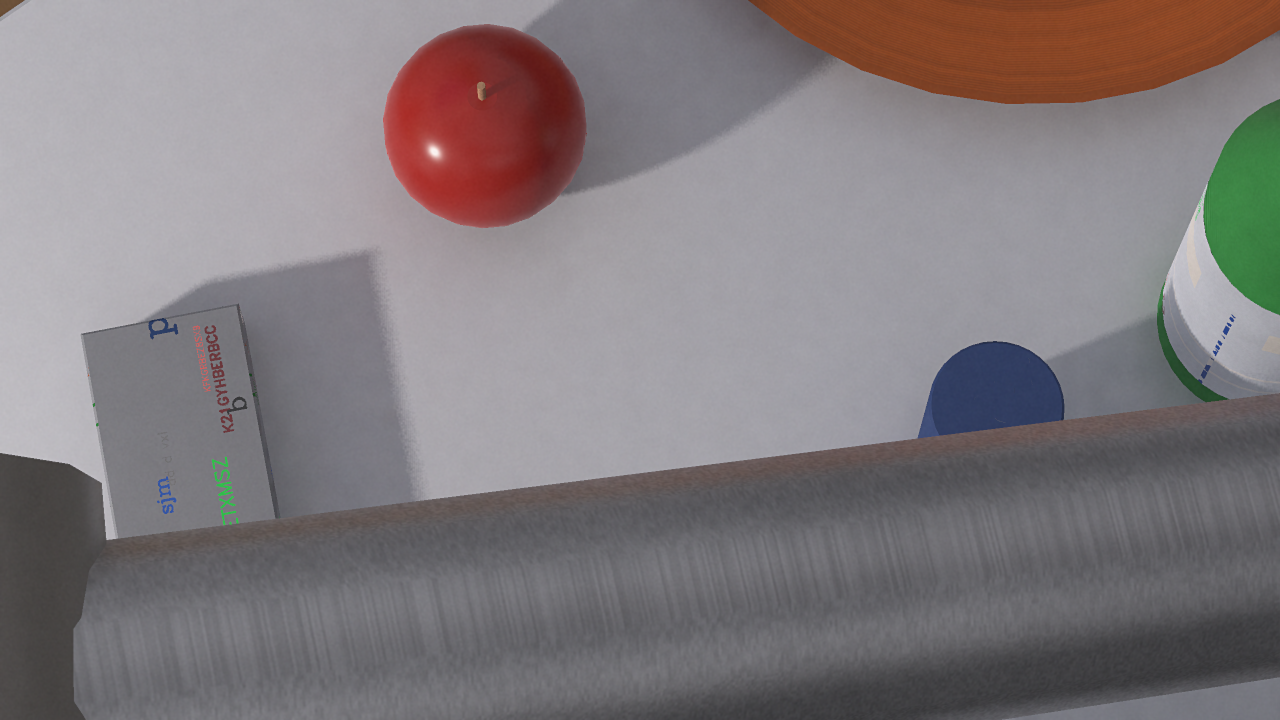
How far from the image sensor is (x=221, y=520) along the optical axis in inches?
51.40

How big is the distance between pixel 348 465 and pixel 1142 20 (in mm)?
286

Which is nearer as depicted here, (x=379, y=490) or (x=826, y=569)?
(x=826, y=569)

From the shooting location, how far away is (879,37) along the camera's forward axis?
135.2cm

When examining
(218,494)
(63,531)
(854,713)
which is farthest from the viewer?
(218,494)

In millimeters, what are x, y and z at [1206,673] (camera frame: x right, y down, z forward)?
(136, 75, 1032)

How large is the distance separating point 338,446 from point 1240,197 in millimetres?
300

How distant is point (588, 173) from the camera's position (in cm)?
135.9

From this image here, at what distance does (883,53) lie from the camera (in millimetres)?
1348

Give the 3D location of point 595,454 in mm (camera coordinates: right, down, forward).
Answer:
(-14, 29, 1335)

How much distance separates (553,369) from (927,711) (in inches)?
14.23

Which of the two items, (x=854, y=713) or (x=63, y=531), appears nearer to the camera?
(x=63, y=531)

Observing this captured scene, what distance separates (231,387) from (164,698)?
0.40 m

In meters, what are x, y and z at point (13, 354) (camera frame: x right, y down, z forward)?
(-0.195, -0.002, 1.343)

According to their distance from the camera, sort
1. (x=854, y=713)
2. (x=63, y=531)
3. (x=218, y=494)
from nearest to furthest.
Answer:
(x=63, y=531) < (x=854, y=713) < (x=218, y=494)

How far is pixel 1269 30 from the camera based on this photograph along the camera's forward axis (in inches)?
53.10

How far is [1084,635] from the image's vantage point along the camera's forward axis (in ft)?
3.30

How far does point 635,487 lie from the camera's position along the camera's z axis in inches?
38.81

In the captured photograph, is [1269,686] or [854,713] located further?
[1269,686]

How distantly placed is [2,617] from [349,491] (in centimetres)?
43.0

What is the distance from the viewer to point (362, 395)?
134.0cm

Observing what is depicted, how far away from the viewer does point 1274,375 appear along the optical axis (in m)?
1.29

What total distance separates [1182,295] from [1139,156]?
0.271 ft
